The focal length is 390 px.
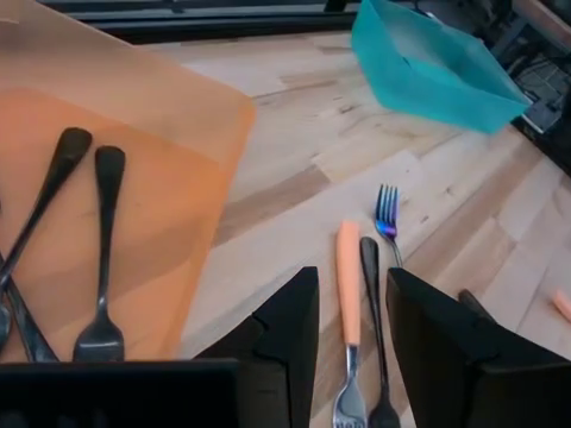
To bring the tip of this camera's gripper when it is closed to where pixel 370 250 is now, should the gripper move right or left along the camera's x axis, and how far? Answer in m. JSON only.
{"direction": "right", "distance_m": 0.057}

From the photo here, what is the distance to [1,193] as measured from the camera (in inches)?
9.99

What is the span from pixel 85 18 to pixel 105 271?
9.92 inches

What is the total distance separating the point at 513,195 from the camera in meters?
0.506

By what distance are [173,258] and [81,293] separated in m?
0.057

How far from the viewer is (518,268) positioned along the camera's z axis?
1.353ft

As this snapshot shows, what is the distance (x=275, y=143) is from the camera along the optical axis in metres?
0.381

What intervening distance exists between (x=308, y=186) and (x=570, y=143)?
550mm

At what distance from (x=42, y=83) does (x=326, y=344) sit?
0.292 m

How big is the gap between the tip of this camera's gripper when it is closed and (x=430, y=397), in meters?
0.039

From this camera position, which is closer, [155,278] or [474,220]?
[155,278]

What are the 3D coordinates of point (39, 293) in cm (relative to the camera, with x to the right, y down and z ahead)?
(-13.8, 4.5, 22.7)

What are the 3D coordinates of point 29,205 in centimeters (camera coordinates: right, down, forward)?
(-16.1, -0.6, 25.6)

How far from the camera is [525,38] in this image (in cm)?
196.2

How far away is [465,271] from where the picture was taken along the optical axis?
0.375 m

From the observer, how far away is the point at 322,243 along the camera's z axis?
327 mm

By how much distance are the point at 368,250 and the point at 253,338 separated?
11.17 inches

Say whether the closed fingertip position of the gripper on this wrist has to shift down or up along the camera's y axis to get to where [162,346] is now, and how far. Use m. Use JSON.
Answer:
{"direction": "down", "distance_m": 0.058}

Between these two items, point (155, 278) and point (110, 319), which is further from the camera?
point (155, 278)

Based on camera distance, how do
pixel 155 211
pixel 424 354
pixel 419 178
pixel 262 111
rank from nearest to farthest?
pixel 424 354
pixel 155 211
pixel 262 111
pixel 419 178

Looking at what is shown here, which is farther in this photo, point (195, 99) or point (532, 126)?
point (532, 126)

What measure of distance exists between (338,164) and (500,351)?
1.147 feet

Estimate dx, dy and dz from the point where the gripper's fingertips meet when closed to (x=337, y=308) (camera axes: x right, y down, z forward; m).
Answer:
(0.021, 0.053, 0.185)

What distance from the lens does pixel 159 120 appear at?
1.062ft

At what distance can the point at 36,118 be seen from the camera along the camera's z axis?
0.296 m

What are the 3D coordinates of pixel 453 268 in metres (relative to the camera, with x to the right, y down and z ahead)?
(0.169, 0.054, 0.372)

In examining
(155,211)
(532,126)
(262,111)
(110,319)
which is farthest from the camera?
(532,126)
